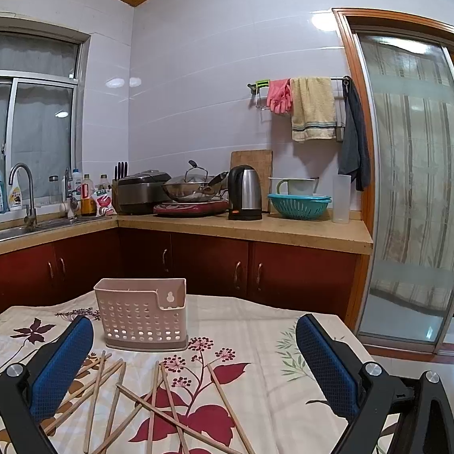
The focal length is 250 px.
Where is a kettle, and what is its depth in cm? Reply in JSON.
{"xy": [244, 190], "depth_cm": 97.1}
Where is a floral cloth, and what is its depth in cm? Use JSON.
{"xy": [246, 341], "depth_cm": 51.6}
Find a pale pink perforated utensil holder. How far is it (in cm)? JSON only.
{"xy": [142, 314], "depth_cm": 46.7}
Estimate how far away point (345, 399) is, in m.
0.06
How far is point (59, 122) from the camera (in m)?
1.51
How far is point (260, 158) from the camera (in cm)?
126.7
